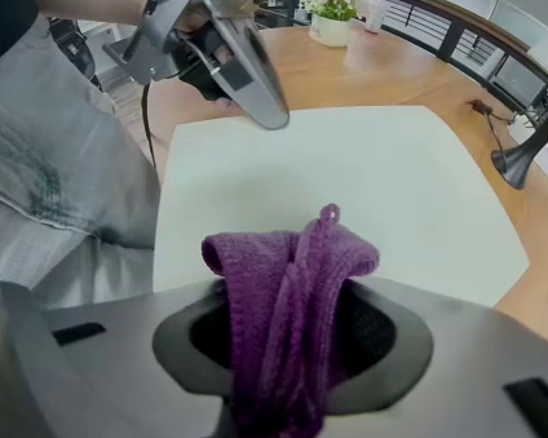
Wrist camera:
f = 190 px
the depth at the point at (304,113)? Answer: 18.6 centimetres
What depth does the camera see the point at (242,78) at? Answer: 12.3 centimetres
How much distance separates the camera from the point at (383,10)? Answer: 40.4 centimetres
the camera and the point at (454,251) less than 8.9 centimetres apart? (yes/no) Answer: no
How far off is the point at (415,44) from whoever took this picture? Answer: 53.1 centimetres
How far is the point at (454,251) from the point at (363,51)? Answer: 60.6 centimetres
